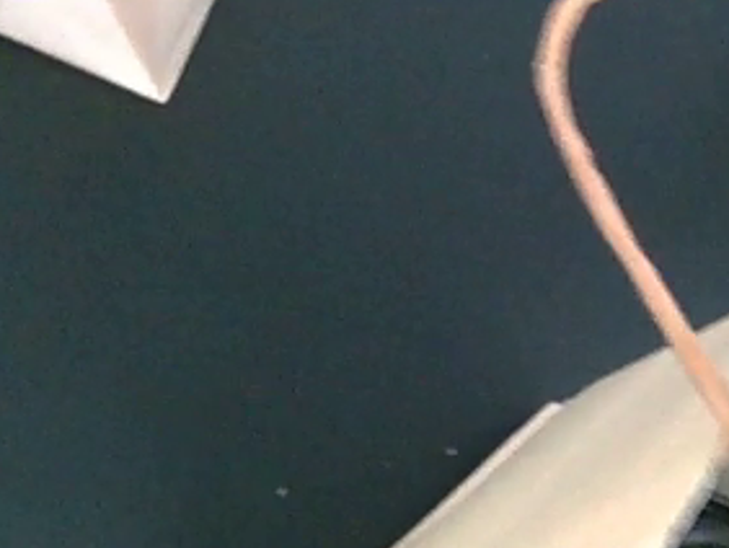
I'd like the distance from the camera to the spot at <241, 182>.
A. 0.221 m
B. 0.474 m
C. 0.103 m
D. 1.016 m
B.
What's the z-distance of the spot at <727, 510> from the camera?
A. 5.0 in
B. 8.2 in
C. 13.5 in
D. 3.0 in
C.
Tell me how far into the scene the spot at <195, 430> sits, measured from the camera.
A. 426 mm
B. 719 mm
A.
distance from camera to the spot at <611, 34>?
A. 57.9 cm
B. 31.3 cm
A.
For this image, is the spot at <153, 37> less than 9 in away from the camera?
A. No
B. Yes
A.
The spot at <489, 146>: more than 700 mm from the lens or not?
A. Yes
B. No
B.
